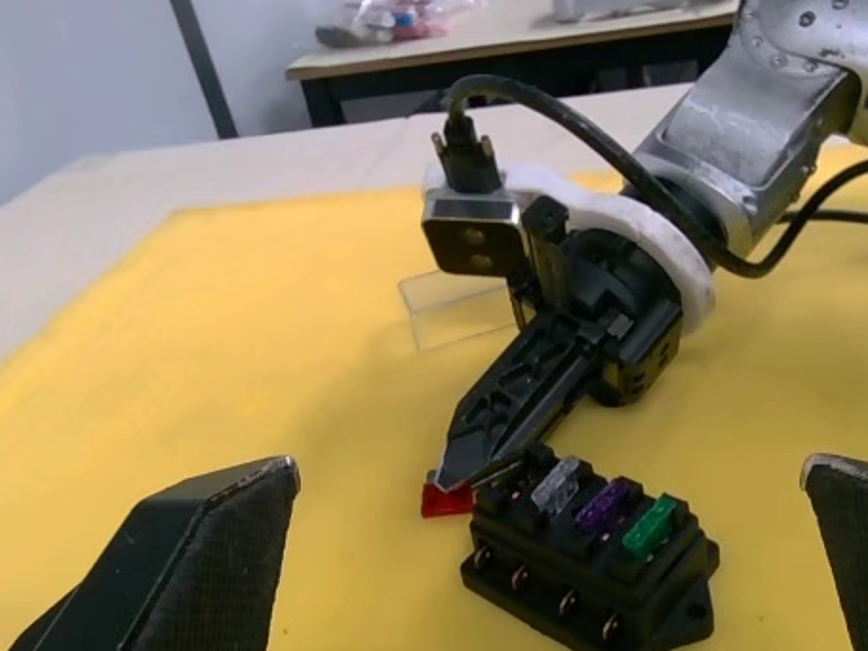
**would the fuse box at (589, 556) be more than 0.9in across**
Yes.

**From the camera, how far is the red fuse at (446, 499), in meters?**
0.249m.

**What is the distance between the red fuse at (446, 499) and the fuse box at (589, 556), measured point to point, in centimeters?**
7.0cm.

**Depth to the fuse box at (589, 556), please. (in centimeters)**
19.2cm.

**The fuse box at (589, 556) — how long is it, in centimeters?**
7.1cm.

